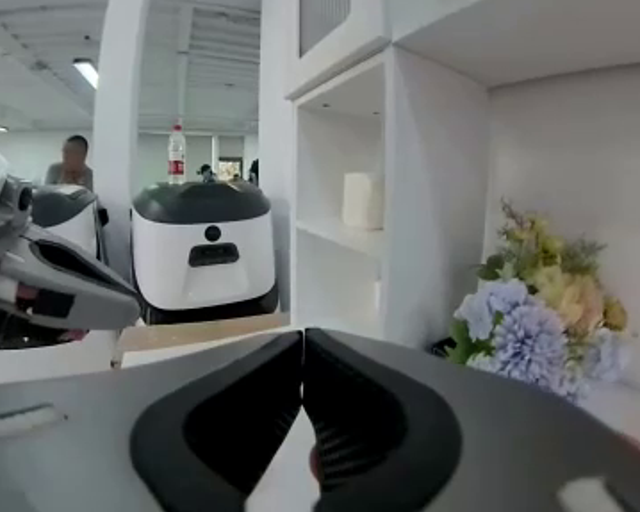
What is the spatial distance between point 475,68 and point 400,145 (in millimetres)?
189

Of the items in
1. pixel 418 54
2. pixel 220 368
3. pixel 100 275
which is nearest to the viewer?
pixel 220 368

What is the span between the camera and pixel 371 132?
0.547 metres

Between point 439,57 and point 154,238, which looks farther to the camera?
point 154,238

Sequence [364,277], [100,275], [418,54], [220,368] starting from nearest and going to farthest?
[220,368] < [100,275] < [418,54] < [364,277]

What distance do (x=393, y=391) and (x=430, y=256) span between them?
314mm

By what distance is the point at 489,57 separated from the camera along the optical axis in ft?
0.864

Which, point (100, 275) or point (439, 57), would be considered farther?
point (439, 57)

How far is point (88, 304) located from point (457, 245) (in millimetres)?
424

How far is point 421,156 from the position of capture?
1.011ft

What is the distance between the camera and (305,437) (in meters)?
0.401

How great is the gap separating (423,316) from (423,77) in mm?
326

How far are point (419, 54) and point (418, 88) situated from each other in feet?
0.158

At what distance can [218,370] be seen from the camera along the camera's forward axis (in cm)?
7.7

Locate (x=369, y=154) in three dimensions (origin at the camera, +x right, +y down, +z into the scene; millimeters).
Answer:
(113, -223, 563)

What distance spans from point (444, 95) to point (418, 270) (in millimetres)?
241

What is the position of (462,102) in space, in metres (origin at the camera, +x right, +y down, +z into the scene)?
(0.213, -0.216, 0.327)

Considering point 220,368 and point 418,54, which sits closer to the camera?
point 220,368

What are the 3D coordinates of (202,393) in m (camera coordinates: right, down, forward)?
(-0.031, 0.037, 0.067)

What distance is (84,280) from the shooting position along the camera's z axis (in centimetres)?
13.0

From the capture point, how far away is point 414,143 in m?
0.299

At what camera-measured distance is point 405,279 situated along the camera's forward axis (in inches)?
13.57

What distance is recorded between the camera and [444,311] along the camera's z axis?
40.1 centimetres
